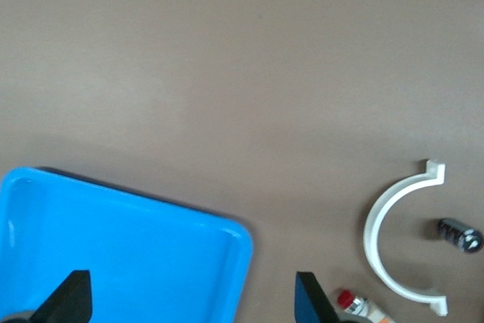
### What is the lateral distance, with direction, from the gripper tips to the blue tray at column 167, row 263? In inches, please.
left 2.1

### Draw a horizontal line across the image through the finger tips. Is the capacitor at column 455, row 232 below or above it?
above

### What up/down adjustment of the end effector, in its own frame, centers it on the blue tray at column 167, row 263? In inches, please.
down 4.2

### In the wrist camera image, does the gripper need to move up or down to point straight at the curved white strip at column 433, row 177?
up

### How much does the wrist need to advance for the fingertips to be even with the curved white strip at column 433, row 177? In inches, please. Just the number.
10.3

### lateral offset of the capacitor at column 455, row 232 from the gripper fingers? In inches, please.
right 11.8

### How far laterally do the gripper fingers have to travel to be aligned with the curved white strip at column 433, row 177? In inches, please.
right 11.0

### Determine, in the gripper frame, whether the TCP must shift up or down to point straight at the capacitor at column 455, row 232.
down

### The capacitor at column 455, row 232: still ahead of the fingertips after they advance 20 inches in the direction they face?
nope

